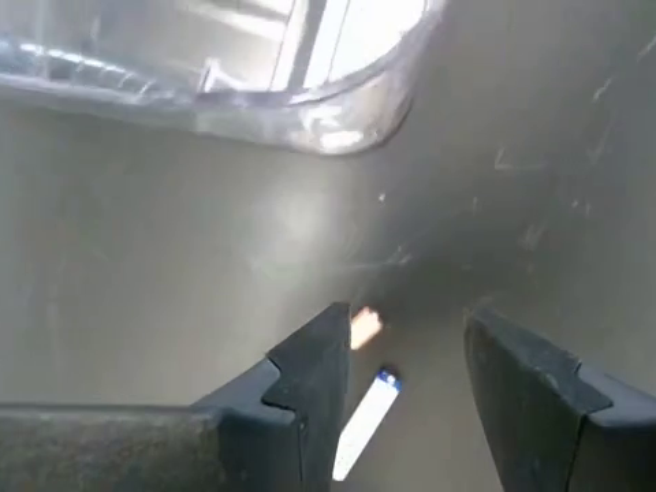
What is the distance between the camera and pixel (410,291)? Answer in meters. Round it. 0.17
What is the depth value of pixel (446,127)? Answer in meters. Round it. 0.17
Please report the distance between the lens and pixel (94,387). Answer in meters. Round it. 0.20
